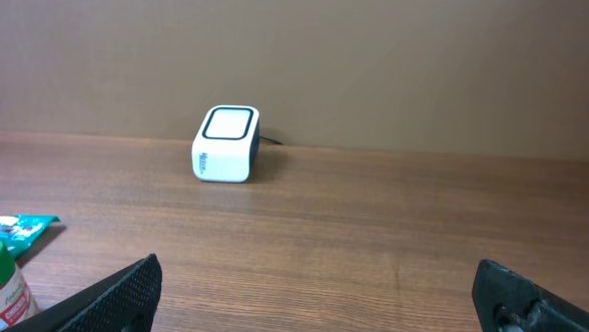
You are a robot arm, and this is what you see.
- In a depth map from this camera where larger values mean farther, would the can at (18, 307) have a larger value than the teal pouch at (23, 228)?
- No
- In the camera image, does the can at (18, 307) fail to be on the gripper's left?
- No
